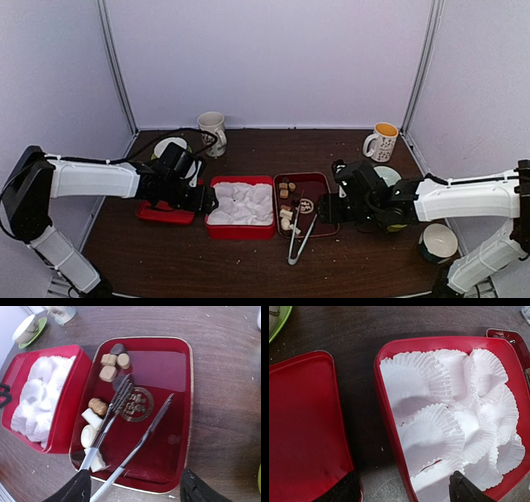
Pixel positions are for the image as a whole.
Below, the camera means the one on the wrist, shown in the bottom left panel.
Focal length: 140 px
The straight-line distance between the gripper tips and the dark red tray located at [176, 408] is 12.7cm.
